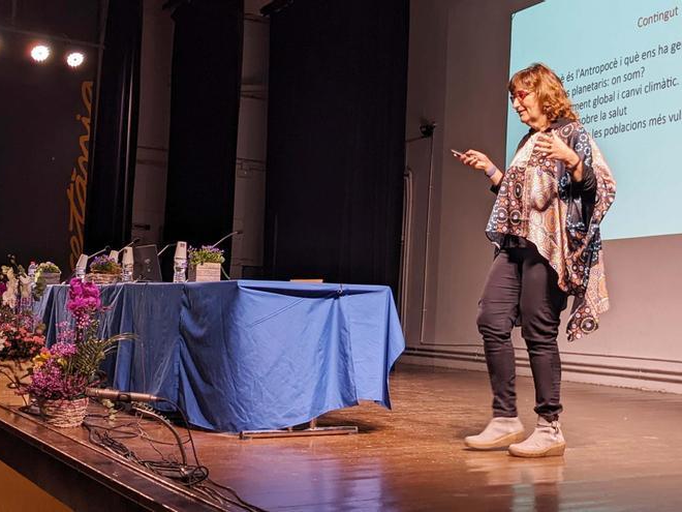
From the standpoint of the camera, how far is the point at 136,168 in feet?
29.5

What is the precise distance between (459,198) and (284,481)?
18.6ft

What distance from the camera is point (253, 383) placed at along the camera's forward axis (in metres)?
2.92

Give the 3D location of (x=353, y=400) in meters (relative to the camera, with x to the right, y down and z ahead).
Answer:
(0.04, 0.50, 3.02)

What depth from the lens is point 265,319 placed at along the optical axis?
294 cm

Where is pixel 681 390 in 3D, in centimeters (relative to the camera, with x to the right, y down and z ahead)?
(208, 82, 527)

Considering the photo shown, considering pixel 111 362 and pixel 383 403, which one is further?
pixel 111 362

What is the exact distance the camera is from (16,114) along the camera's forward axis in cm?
787

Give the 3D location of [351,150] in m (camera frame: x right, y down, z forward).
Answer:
(0.09, -0.88, 7.30)

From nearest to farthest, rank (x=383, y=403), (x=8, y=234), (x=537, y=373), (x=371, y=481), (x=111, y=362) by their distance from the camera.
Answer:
(x=371, y=481), (x=537, y=373), (x=383, y=403), (x=111, y=362), (x=8, y=234)

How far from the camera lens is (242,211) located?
9.01 meters

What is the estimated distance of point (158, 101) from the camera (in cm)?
915

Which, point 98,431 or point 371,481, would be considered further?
point 98,431

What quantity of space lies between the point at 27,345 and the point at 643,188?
3.40 meters

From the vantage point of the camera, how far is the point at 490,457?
265 cm

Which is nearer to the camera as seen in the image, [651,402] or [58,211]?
[651,402]

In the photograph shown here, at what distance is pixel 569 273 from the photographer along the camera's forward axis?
255 centimetres

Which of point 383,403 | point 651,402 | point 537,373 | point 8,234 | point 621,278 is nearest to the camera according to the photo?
point 537,373

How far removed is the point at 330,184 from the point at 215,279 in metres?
4.02

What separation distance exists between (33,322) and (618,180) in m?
3.32

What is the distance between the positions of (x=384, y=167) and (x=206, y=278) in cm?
395

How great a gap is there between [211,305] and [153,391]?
567mm

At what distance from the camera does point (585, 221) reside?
2.61 metres
